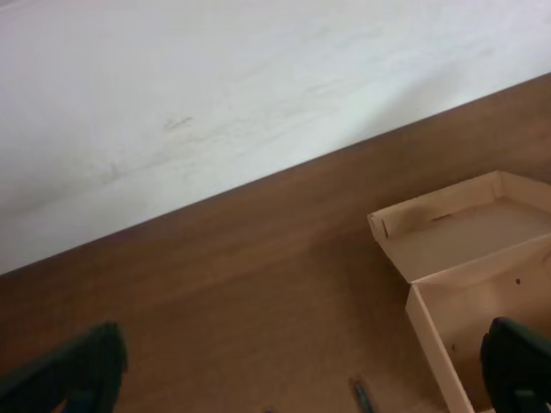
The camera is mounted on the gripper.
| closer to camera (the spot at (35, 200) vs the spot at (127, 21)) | The spot at (127, 21) |
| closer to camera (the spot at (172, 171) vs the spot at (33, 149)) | The spot at (33, 149) |
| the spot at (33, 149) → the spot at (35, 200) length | 10.1 centimeters |
